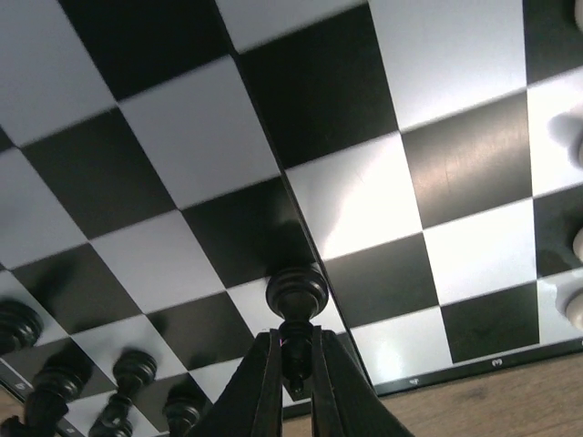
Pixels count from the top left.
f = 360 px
Relative to the camera, the surface at (39,410) sits at a depth of 12.3 centimetres.
The estimated depth of the surface at (368,289) from the camera is 11.7 centimetres.
The 3D distance between the surface at (39,410) and the surface at (198,44) comes to 13.3 centimetres.
The straight-line distance between the surface at (368,289) and the surface at (566,169) is 6.5 centimetres.
The surface at (403,276) lies at roughly 11.5 centimetres from the camera.
From the viewpoint of this photo, the surface at (299,35) is 8.1 centimetres away.
